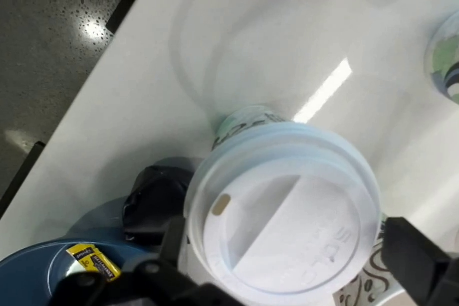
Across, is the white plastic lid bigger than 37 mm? yep
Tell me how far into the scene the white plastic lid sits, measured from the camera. roughly 154 mm
